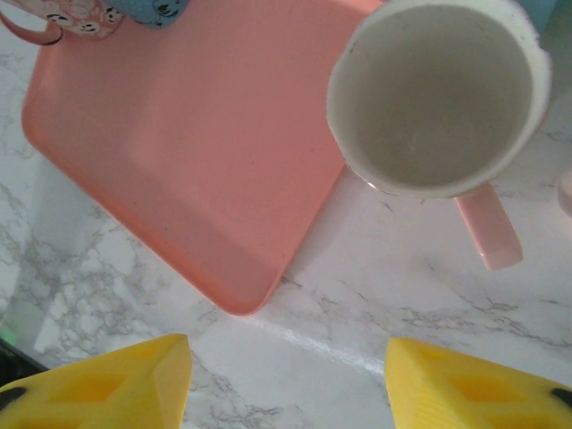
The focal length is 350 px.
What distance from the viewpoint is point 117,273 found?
1.235 ft

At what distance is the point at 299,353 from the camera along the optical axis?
289 millimetres

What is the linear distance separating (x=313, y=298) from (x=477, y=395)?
0.214 metres

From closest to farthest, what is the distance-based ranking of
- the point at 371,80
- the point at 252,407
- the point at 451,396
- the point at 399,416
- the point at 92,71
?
the point at 451,396 → the point at 399,416 → the point at 371,80 → the point at 252,407 → the point at 92,71

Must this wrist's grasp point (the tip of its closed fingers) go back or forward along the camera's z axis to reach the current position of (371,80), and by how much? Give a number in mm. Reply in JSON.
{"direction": "forward", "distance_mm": 78}

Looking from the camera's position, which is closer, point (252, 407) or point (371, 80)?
point (371, 80)

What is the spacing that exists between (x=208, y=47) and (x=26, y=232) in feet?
1.114

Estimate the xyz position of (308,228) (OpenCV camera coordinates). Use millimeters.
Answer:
(18, 8, 272)

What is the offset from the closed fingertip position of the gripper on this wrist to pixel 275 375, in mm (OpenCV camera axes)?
(-9, 99, 206)

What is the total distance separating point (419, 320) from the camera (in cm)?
24.9

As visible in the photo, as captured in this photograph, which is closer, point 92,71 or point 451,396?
point 451,396

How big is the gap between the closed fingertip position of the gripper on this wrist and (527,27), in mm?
138

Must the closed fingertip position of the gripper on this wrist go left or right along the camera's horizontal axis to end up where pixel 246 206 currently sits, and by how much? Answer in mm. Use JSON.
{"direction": "left", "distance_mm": 34}

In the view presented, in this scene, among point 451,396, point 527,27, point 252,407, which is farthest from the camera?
point 252,407

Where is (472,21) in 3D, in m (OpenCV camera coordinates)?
(0.075, -0.079, 0.140)

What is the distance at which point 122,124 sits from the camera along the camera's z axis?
1.182 feet

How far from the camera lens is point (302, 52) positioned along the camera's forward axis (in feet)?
0.901

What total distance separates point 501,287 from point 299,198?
152 millimetres

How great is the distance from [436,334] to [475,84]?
0.537ft

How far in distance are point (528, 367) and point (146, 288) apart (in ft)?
1.078

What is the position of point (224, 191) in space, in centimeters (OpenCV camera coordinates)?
(-5.4, -2.3, 31.1)

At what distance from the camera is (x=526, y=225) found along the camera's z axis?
8.63 inches

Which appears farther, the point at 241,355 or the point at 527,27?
the point at 241,355

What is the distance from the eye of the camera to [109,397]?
0.061m

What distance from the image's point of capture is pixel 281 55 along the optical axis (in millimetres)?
282

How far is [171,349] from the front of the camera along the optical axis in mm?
81

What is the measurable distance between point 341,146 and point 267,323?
19.6cm
